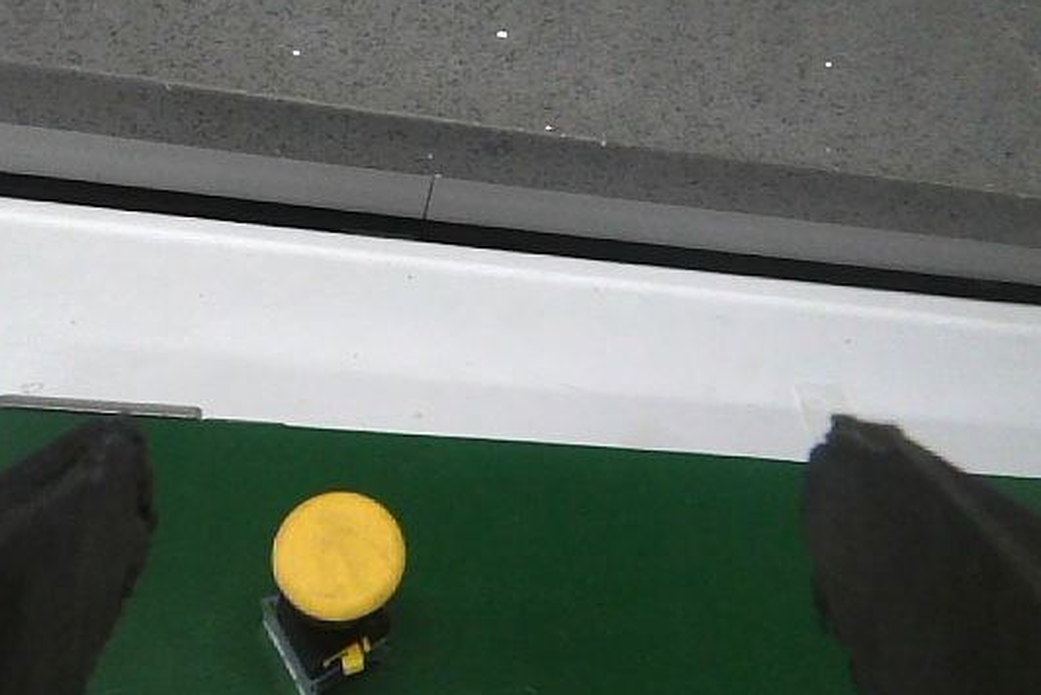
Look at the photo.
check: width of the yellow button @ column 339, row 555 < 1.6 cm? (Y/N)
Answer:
N.
